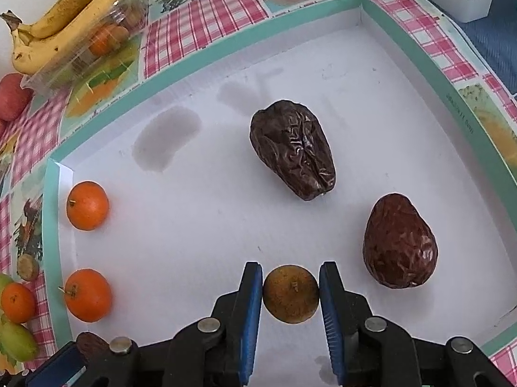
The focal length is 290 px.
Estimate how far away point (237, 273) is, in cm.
15.6
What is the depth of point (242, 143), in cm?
18.1
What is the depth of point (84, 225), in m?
0.17
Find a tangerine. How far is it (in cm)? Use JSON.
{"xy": [88, 205], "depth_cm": 16.5}
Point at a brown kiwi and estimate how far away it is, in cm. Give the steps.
Position in the image: (289, 288)
Endpoints: (290, 264), (290, 323)
Apparent span = 323 - 264 = 59 px
Physical span: about 2.6 cm
Depth = focal length * physical span / apparent span = 290 * 2.6 / 59 = 12.8 cm
